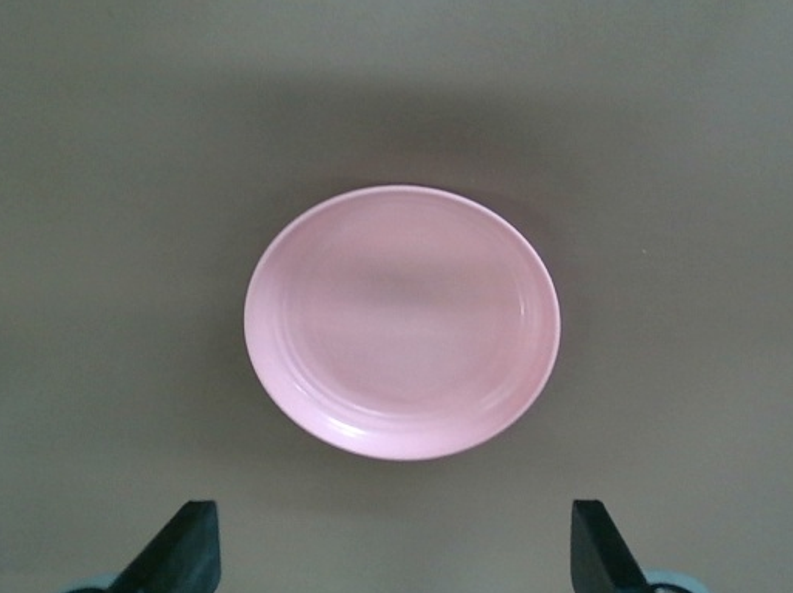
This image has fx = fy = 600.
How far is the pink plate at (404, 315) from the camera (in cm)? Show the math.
True span: about 19.8 cm
Edges: (245, 322), (558, 322)
Apparent span = 558 - 245 = 313 px
Distance = focal length * true span / apparent span = 600 * 19.8 / 313 = 38.0 cm
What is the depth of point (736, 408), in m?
0.439
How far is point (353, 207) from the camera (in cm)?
36.0
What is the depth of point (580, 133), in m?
0.349
